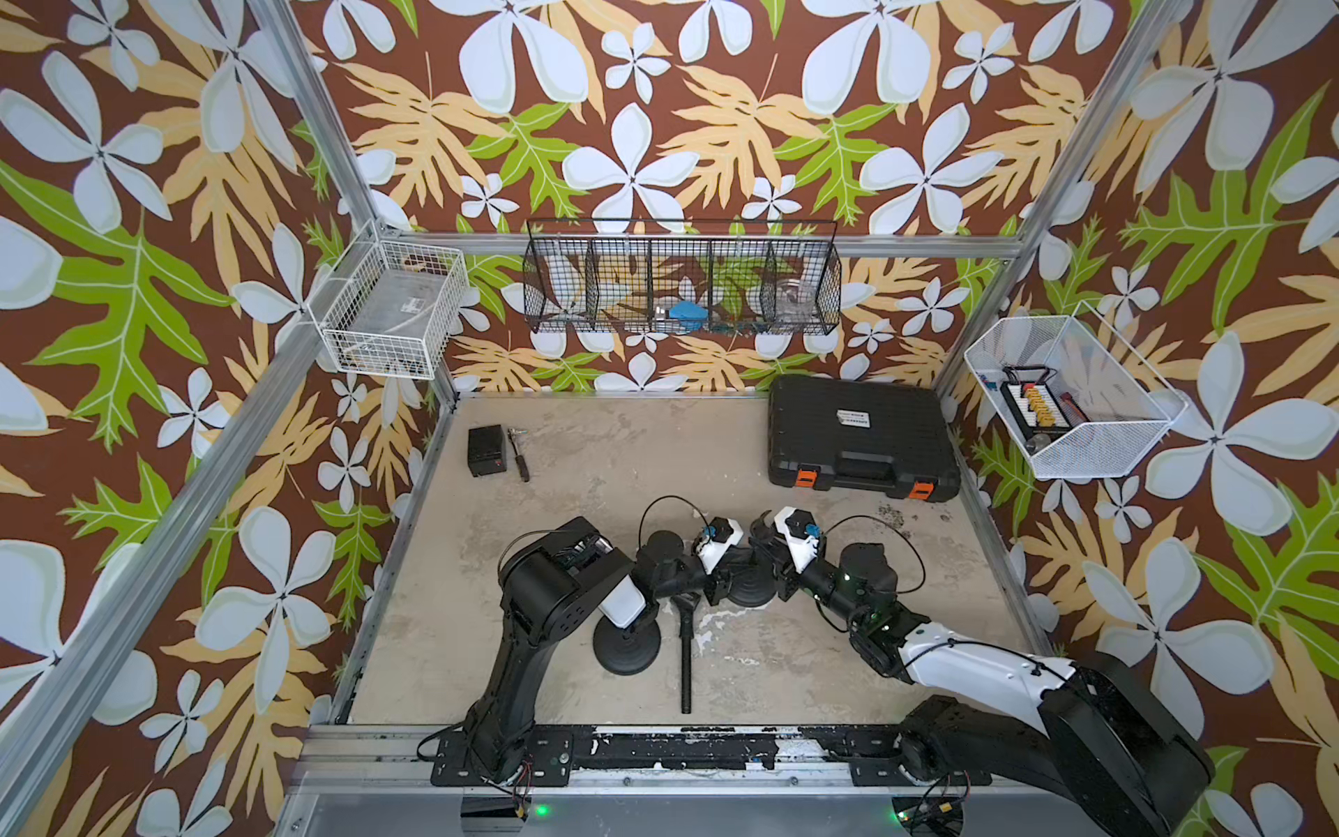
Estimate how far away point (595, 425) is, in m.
1.180
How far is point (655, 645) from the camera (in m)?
0.856
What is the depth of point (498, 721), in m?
0.623
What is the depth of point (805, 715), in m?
0.799
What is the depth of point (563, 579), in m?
0.555
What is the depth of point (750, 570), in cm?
86.1
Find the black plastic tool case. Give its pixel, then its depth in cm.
(852, 430), 107.6 cm
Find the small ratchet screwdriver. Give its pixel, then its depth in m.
(513, 434), 1.135 m
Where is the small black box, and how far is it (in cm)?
(486, 451), 107.7 cm
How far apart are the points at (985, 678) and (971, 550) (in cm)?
52.5
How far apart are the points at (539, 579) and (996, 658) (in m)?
0.486
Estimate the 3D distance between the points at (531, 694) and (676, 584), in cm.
27.5
